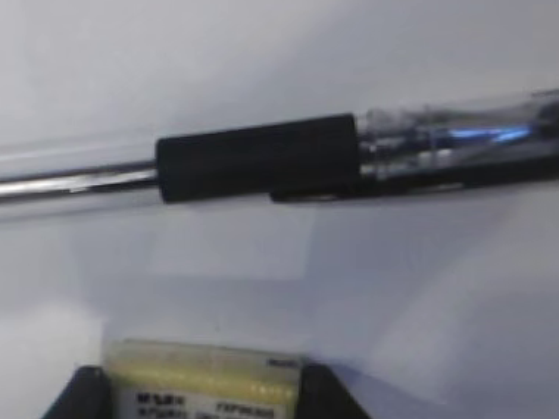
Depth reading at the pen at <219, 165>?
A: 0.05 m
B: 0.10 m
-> B
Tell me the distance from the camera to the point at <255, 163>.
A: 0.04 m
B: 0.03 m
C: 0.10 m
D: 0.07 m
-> C
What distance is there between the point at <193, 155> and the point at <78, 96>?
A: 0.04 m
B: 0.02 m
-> B
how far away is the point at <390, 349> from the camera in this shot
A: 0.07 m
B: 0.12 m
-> B
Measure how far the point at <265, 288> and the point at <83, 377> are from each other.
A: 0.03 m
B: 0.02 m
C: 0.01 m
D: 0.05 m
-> A
